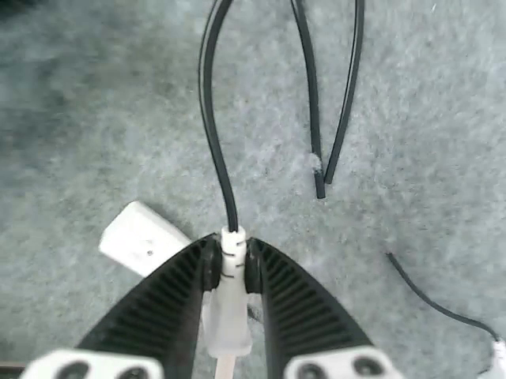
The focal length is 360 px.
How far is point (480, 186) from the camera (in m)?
0.247
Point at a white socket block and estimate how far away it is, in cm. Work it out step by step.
Position in the image: (140, 238)
Opposite edges: (125, 266), (161, 216)
Size in pixels = √((161 - 125)² + (266 - 216)²) = 62 px
True size ≈ 3.6 cm
Distance from the camera = focal length × true size / size in pixels = 360 × 3.6 / 62 = 20.9 cm
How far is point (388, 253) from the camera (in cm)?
25.3
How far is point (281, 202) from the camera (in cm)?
22.9
